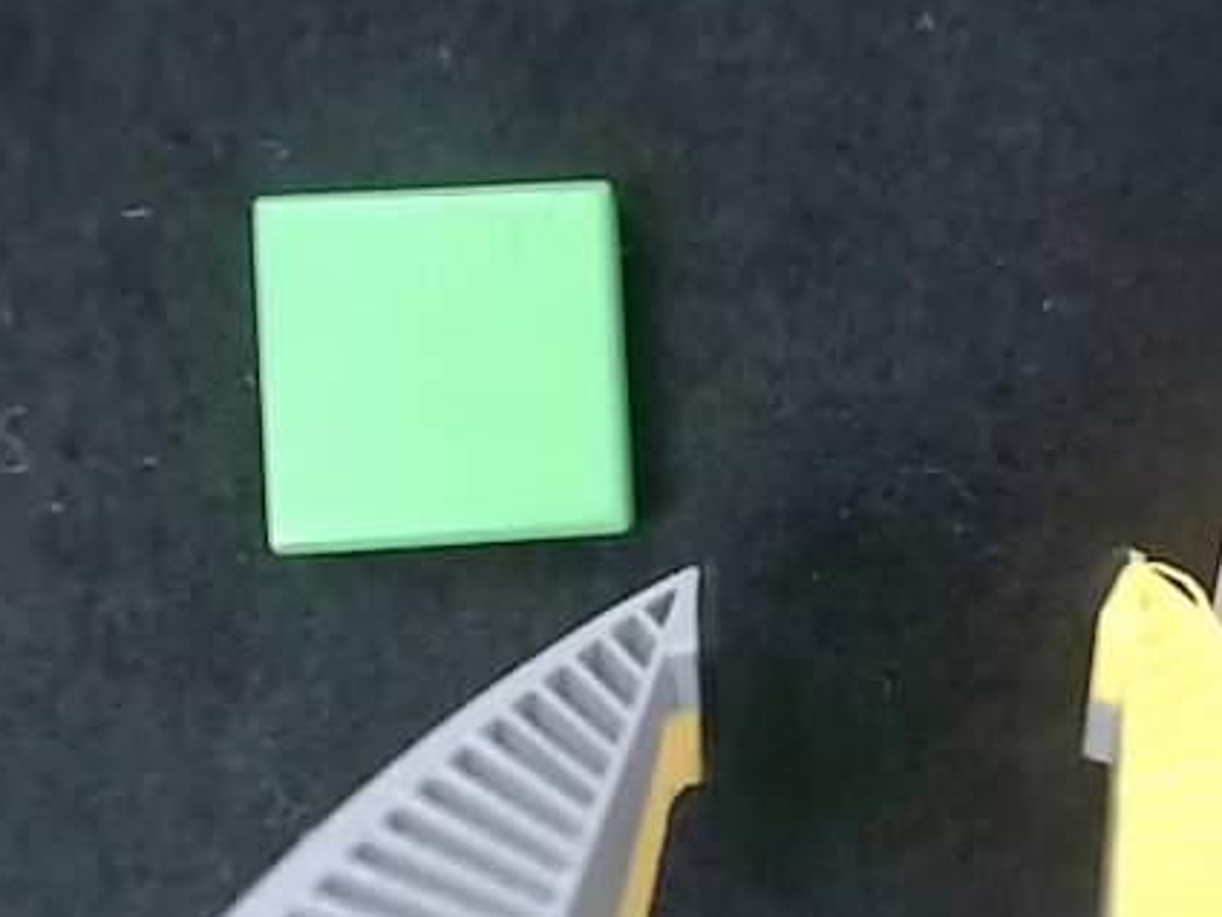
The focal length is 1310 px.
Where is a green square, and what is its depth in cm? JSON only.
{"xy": [439, 327], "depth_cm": 12.9}
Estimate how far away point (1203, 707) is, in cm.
11.3
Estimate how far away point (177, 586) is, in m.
0.136
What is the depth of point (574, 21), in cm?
13.9
